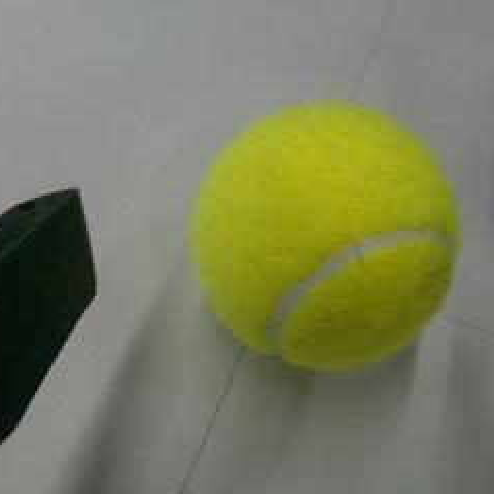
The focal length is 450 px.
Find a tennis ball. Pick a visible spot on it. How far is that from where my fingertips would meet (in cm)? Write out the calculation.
Where the fingertips would meet: pixel (293, 227), depth ≈ 10.8 cm
Tennis ball: pixel (326, 223), depth ≈ 8.4 cm
Ahead = object depth - fingertip depth = 8.4 - 10.8 = -2.4 cm
Right of the fingertips ≈ 0.5 cm
Down from the fingertips ≈ 0.0 cm
Distance = √(ahead² + right² + down²) = √((-2.4)² + 0.5² + 0.0²) = 2.5 cm
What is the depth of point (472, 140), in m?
0.19
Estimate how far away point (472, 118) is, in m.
0.20
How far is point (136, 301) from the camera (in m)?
0.13
